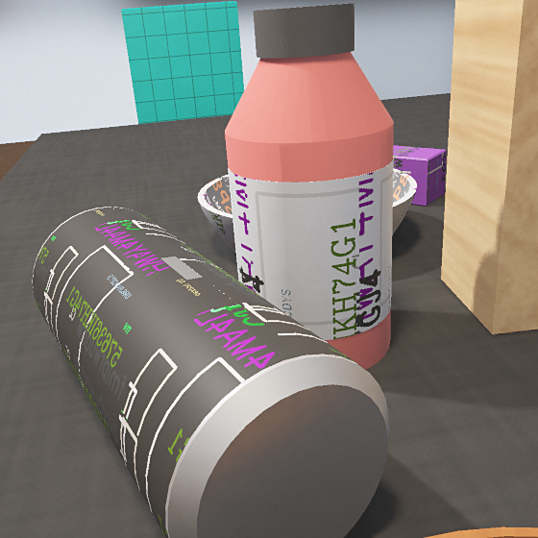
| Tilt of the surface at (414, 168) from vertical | 0 deg |
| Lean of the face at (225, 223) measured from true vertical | 19 deg |
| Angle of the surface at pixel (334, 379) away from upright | 38 deg |
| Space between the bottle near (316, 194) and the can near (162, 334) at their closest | 0.007 m |
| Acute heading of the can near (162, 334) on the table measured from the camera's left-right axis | 59 deg |
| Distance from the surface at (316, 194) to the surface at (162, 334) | 0.067 m |
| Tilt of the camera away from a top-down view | 66 deg |
